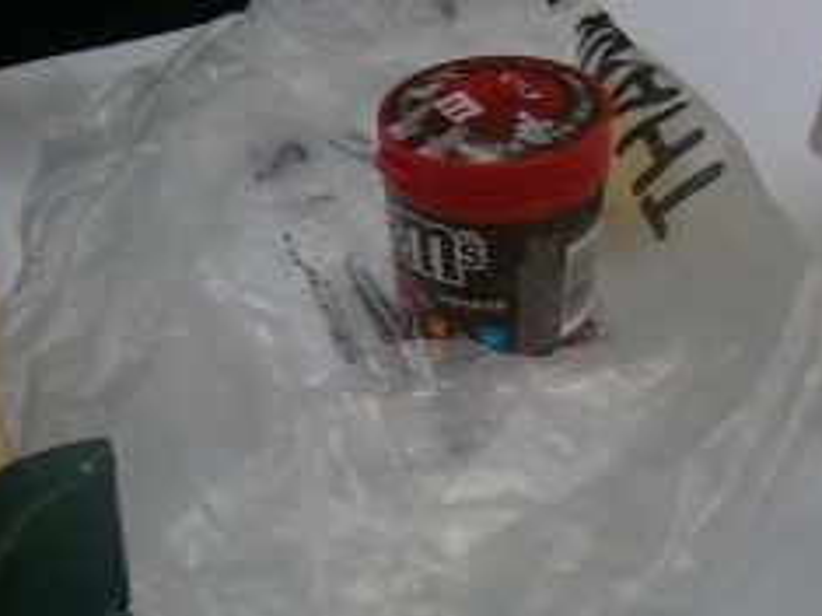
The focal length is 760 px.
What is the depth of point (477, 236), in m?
0.199
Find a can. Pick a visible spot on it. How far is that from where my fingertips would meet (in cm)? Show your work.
Where the fingertips would meet: pixel (484, 477), depth ≈ 11.2 cm
Can: pixel (494, 120), depth ≈ 19.5 cm
Ahead = object depth - fingertip depth = 19.5 - 11.2 = 8.3 cm
Right of the fingertips ≈ 0.9 cm
Down from the fingertips ≈ -8.5 cm
Straight-line distance = sqrt(ahead^2 + right^2 + down^2) = sqrt(8.3^2 + 0.9^2 + (-8.5)^2) = 11.9 cm
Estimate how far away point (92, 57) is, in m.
0.419
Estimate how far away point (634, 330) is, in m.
0.228
